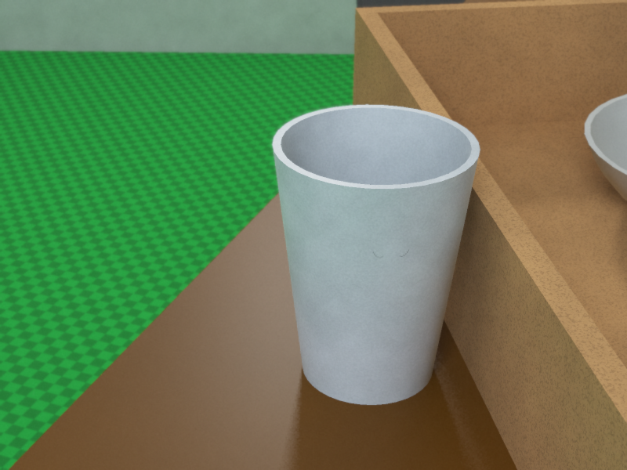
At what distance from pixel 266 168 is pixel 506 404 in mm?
1922

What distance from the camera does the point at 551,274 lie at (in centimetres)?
37.4

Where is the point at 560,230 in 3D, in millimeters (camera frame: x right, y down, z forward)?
(122, -2, 554)

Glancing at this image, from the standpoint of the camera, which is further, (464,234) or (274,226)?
(274,226)

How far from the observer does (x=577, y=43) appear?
2.144 feet

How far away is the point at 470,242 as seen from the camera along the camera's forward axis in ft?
1.441

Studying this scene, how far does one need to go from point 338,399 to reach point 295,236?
0.233ft

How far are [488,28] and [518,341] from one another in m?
0.295

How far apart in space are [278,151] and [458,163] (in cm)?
7.0

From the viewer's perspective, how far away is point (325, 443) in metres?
0.413

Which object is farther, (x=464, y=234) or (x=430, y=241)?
(x=464, y=234)

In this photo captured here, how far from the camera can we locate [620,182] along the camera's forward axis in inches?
20.78

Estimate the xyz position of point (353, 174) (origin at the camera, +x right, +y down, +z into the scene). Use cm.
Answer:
(1.6, -2.4, 45.0)

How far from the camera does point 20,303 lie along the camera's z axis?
184.5 centimetres

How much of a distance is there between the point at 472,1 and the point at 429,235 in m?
0.548

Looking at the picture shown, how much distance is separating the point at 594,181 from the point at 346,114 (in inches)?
8.44

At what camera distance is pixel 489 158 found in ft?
2.061

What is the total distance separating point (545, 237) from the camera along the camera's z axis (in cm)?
54.7

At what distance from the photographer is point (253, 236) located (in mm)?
553

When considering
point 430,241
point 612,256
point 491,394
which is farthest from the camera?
point 612,256

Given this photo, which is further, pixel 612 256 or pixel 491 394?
pixel 612 256

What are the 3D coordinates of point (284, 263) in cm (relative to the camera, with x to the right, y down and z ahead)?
(-1.3, 1.3, 52.9)

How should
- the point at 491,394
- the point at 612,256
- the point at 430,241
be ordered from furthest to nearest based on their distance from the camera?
the point at 612,256 > the point at 491,394 > the point at 430,241
